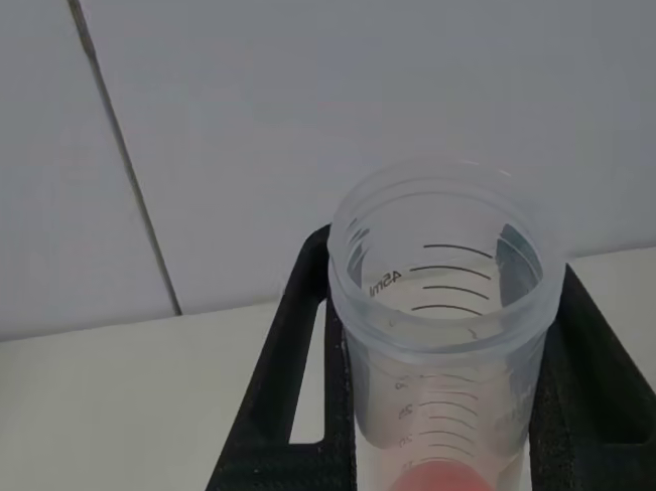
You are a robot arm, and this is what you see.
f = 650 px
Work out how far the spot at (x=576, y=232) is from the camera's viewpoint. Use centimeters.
37

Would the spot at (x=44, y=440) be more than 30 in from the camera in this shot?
No

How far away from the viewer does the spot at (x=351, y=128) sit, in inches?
13

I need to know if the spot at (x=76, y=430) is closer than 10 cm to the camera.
No

